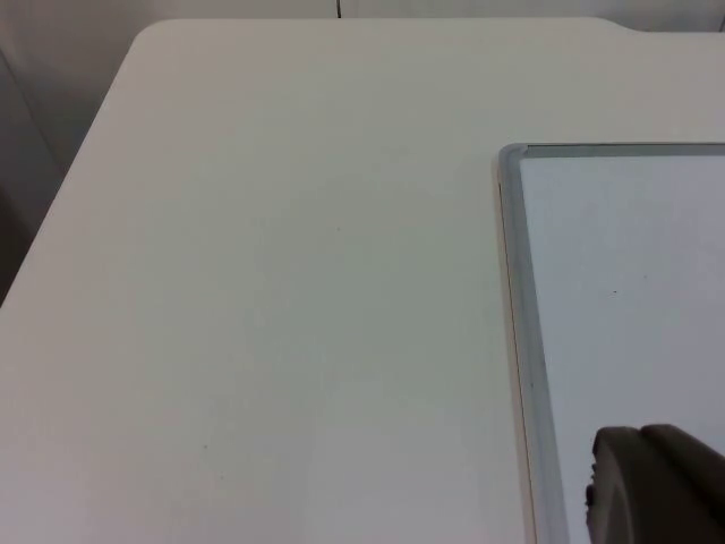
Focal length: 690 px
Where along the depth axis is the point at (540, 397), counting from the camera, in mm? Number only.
442
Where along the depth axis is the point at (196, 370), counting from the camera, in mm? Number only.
462
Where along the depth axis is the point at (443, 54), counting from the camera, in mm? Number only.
702
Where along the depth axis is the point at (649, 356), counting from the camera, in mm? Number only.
460
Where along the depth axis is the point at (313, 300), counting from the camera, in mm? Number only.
499
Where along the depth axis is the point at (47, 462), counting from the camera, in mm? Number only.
419
